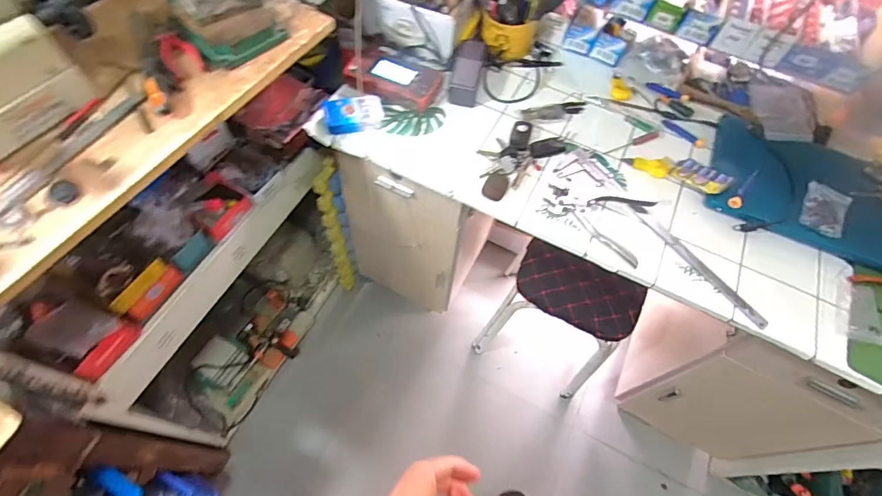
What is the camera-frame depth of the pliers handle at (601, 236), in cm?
69.0
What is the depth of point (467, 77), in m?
0.811
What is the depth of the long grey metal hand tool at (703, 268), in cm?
68.4
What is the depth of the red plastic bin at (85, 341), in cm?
67.5
